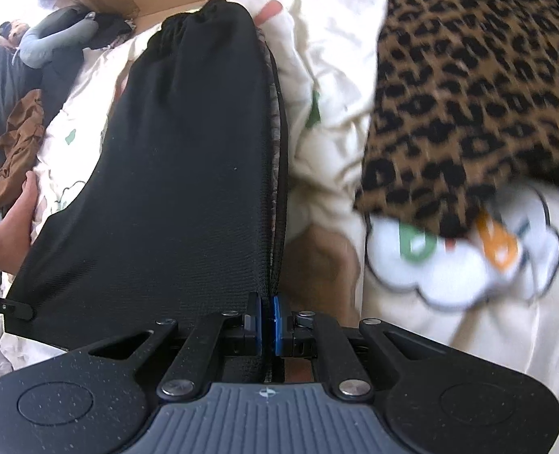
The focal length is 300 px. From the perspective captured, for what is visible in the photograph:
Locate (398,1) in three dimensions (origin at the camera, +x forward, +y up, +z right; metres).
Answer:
(0.202, 0.207, 0.112)

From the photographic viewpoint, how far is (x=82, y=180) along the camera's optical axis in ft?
1.402

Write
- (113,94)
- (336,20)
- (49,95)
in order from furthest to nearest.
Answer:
(49,95), (113,94), (336,20)

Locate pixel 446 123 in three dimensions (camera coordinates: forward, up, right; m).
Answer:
(0.181, 0.073, 0.119)

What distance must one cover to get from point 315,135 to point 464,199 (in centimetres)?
14.7

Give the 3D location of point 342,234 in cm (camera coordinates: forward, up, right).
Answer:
(22.1, -0.5, 4.7)

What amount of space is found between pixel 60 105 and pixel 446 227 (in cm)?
84.8

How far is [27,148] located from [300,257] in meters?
0.736

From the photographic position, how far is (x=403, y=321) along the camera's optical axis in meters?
0.190

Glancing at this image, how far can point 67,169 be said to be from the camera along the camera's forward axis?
1.545 feet

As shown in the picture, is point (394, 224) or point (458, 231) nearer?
point (458, 231)

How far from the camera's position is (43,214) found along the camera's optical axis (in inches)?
18.05

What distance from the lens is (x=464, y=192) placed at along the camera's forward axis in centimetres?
17.2

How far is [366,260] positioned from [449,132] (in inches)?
4.40

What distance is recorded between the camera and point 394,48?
0.636ft

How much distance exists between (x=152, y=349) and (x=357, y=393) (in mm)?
48

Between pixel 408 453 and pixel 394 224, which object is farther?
pixel 394 224

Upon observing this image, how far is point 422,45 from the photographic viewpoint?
0.182m

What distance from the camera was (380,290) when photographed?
8.00 inches

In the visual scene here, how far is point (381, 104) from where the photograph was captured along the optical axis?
0.216m

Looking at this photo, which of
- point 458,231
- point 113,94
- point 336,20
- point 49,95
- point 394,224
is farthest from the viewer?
point 49,95

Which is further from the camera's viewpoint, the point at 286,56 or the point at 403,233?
the point at 286,56

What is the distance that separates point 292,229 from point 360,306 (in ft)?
0.275
